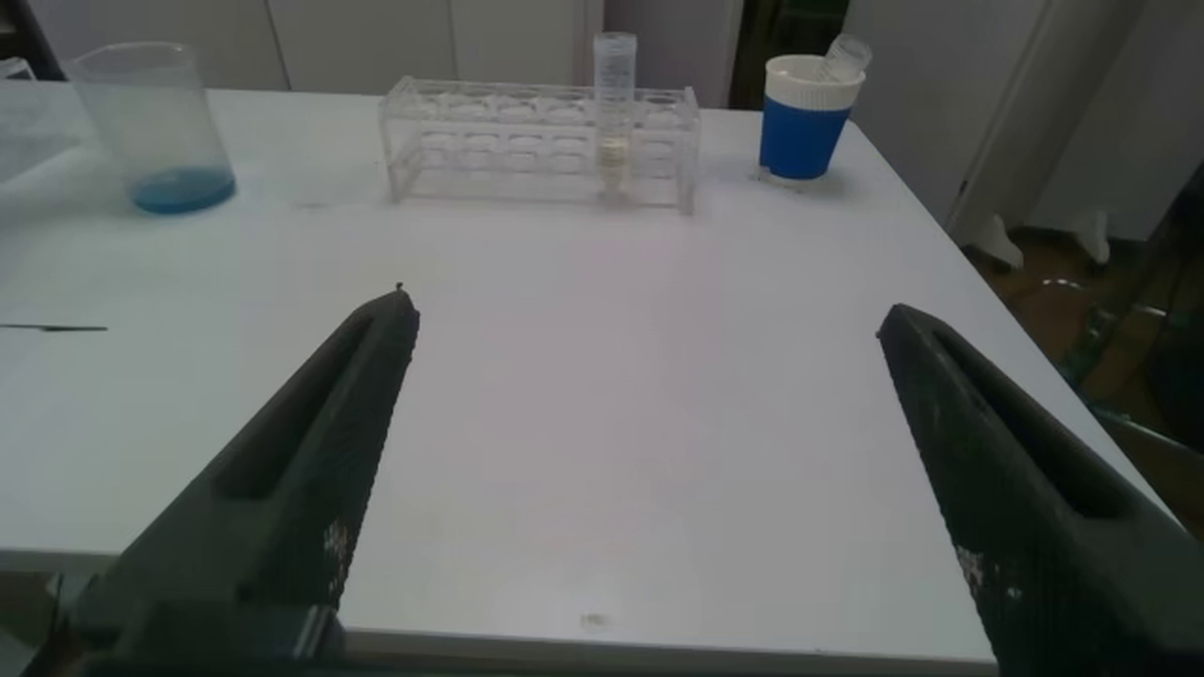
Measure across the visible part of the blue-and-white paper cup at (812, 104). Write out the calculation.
True size ≈ 9.9 cm
Edges: (808, 179), (816, 57)
Size in the image = sqrt((816 - 808)^2 + (179 - 57)^2) = 122 px
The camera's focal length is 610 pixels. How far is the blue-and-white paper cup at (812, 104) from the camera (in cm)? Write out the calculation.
Depth = focal length * true size / size in the image = 610 * 9.9 / 122 = 49.5 cm
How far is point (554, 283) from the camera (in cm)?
40.3
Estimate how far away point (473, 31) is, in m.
1.241
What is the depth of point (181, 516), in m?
0.070
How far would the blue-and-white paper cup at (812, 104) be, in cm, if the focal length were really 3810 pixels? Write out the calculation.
Depth = focal length * true size / size in the image = 3810 * 9.9 / 122 = 309.2 cm
